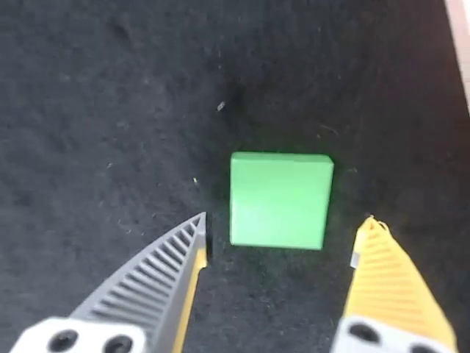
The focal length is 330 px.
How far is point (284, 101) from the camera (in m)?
0.12
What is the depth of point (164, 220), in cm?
13.9
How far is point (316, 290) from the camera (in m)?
0.14
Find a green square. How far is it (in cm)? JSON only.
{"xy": [280, 199], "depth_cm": 12.1}
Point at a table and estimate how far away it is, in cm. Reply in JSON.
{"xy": [111, 96], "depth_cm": 12.4}
